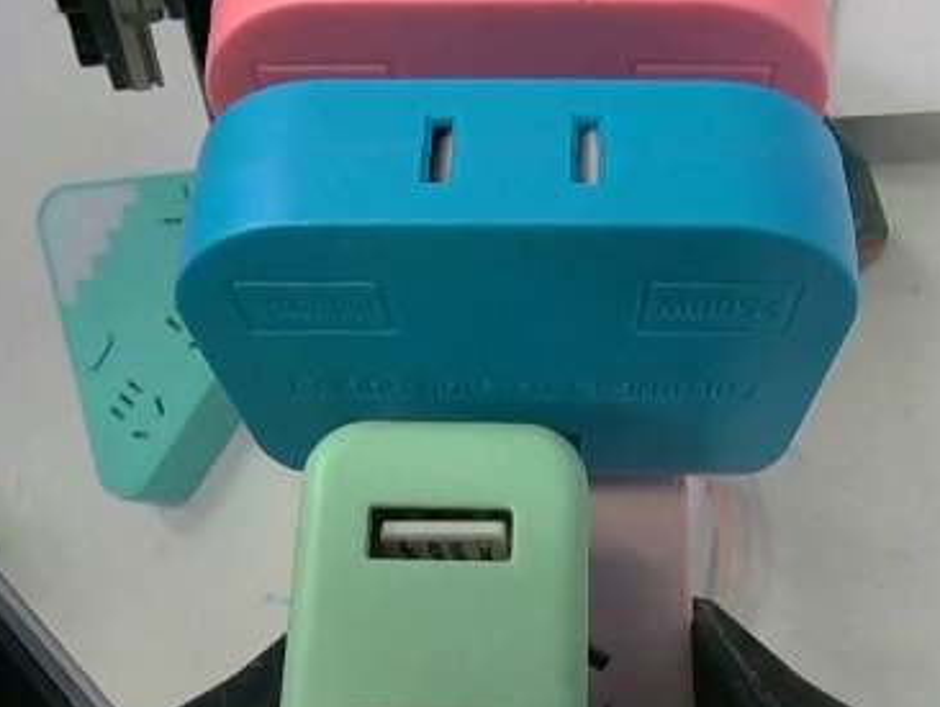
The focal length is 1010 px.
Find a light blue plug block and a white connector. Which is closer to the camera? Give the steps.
Light blue plug block: pixel (163, 420), depth ≈ 38.6 cm
White connector: pixel (933, 11), depth ≈ 28.4 cm
Comparison: 28.4 < 38.6
Answer: white connector
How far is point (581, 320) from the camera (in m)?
0.093
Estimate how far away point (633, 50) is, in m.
0.095
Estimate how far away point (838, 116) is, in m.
0.291
